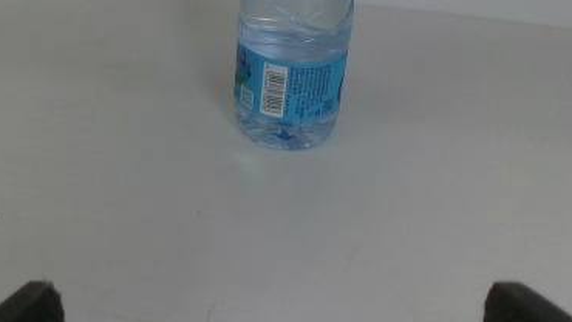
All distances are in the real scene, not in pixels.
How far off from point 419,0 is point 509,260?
0.32 meters

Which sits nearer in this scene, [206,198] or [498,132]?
[206,198]

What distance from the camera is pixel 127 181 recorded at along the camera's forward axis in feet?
1.27

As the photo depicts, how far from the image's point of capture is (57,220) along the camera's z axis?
35.5 centimetres

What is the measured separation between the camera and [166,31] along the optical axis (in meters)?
0.55

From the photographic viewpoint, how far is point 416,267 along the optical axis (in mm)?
356

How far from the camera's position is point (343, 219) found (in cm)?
38.2

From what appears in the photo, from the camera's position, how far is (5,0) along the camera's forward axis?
0.56m

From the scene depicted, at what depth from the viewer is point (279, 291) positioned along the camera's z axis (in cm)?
33.2

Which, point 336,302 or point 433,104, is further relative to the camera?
point 433,104

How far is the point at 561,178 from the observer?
17.11 inches

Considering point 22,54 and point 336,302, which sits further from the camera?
point 22,54

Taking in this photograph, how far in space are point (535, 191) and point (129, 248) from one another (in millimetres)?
237

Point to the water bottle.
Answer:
(297, 11)

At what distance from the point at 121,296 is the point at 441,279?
0.15 metres

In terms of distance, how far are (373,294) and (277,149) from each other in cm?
12.5

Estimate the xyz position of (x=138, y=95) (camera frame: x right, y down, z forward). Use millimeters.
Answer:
(-99, -44, 464)

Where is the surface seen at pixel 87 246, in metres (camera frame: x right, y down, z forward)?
(-0.098, 0.042, 0.342)
